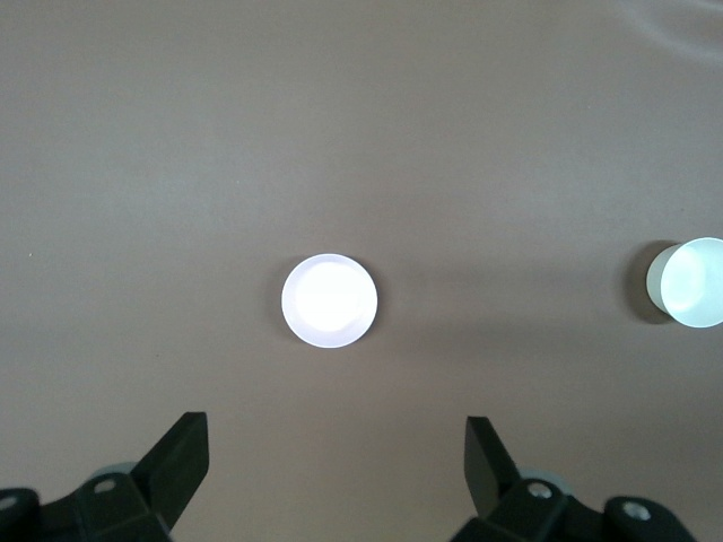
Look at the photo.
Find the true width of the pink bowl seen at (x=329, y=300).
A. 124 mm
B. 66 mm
A.
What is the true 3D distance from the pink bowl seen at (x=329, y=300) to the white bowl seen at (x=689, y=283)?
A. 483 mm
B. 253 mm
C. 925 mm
A.
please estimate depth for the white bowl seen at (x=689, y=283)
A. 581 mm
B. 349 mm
A.
